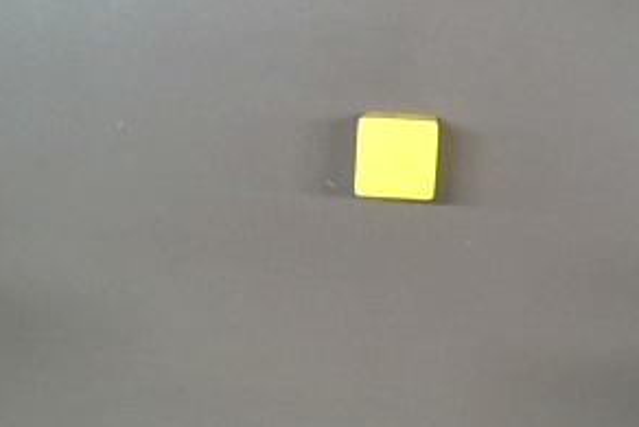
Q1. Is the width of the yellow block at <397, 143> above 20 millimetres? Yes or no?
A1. yes

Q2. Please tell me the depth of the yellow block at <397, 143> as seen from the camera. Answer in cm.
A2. 52 centimetres

